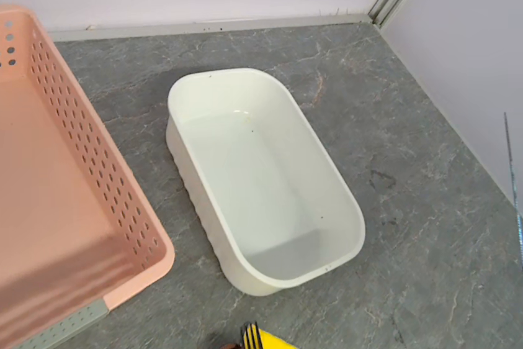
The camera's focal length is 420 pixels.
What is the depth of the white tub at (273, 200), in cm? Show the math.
True size ≈ 24.9 cm
Opposite edges: (216, 71), (309, 279)
Size in pixels = √((309 − 216)² + (279 − 71)²) = 228 px
Distance from the camera = focal length × true size / size in pixels = 420 × 24.9 / 228 = 45.9 cm
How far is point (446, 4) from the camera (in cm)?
77.9
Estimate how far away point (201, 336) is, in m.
0.393
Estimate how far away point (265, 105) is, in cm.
54.0
